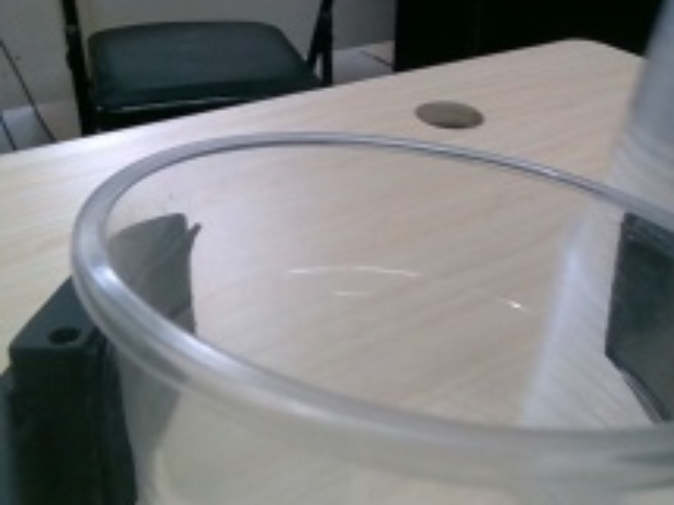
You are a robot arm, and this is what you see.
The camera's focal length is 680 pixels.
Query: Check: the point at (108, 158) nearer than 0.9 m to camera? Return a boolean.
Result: True
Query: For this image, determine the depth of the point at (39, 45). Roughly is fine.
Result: 131 cm.
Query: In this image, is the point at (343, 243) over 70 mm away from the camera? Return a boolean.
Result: True
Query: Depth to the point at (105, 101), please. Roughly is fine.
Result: Its depth is about 105 cm.
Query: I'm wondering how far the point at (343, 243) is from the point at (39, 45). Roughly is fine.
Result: About 135 cm.
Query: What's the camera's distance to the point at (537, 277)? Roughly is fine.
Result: Around 15 cm.
